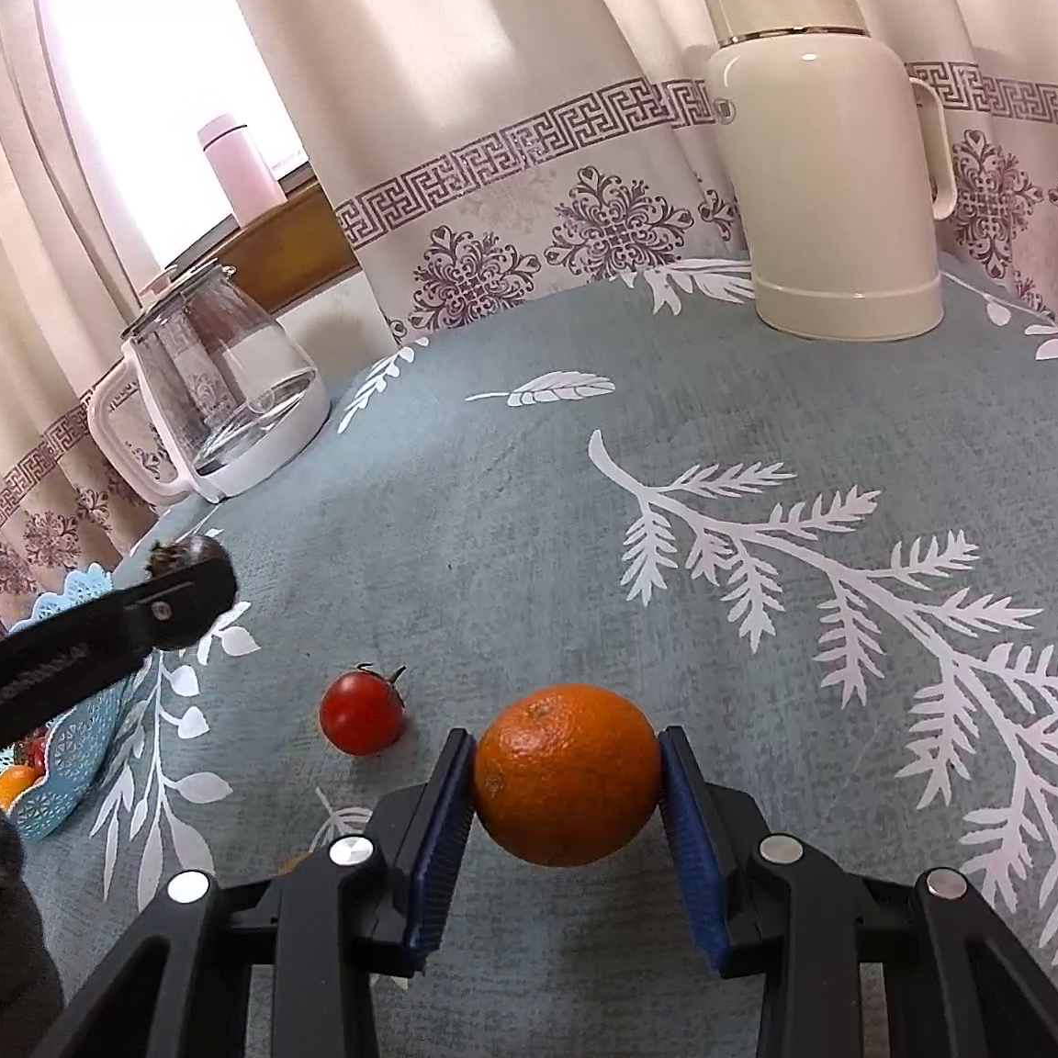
Operator: Quick check: width of the orange located at [568, 770]?
A) 1.3 centimetres
B) 3.6 centimetres
C) 2.2 centimetres
Robot: B) 3.6 centimetres
Operator: How much distance separates the camera from the tomato located at [359, 707]?
A) 10.2 centimetres
B) 28.0 centimetres
C) 16.9 centimetres
Robot: C) 16.9 centimetres
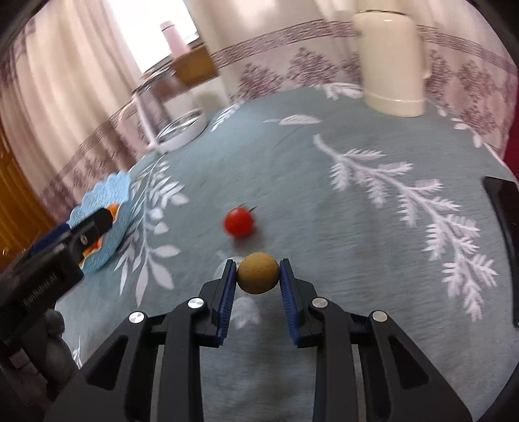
Operator: Quick check: width of the red tomato?
A) 2.7 centimetres
B) 3.8 centimetres
Robot: A) 2.7 centimetres
Operator: How much distance separates the camera from the small yellow-brown fruit?
A) 2.1 centimetres
B) 11.2 centimetres
C) 6.4 centimetres
D) 3.6 centimetres
Robot: B) 11.2 centimetres
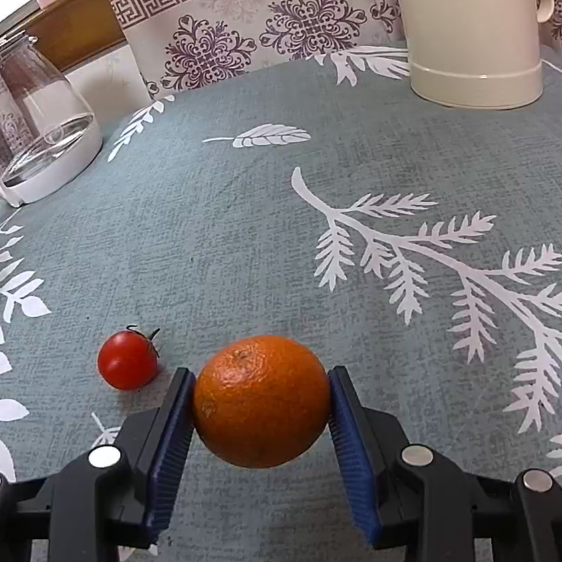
Operator: How much distance separates the camera from the cherry tomato located at [129, 364]?
A) 17.5 centimetres
B) 9.4 centimetres
Robot: A) 17.5 centimetres
